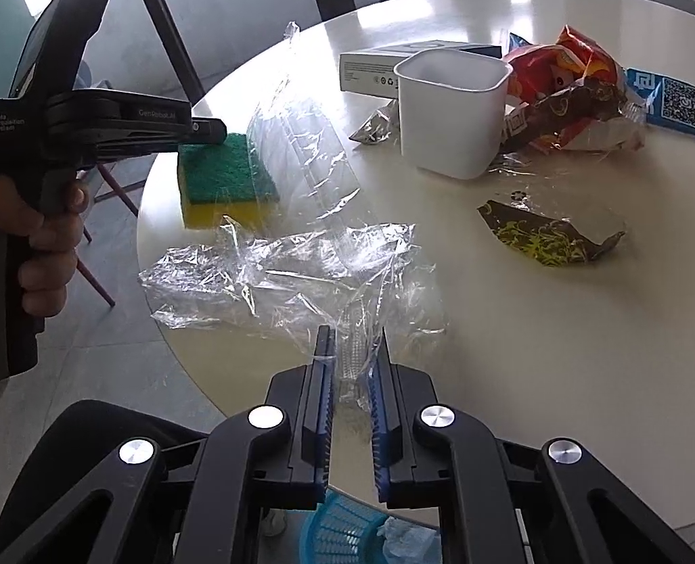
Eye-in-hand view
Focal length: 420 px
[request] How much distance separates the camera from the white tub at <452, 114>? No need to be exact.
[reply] ~21 centimetres
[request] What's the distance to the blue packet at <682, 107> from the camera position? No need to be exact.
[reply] ~22 centimetres
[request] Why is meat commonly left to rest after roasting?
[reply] Resting allows the meat to retain more of its juices when it is carved.
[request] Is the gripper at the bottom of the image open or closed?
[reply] Partly open, nearly closed
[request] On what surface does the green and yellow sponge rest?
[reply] On the round white table
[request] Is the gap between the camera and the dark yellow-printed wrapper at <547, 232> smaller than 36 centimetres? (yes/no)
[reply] yes
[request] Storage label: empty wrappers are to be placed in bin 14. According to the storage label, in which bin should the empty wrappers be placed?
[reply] Bin 14
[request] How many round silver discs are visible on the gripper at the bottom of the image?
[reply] There are four round silver discs visible on the gripper.
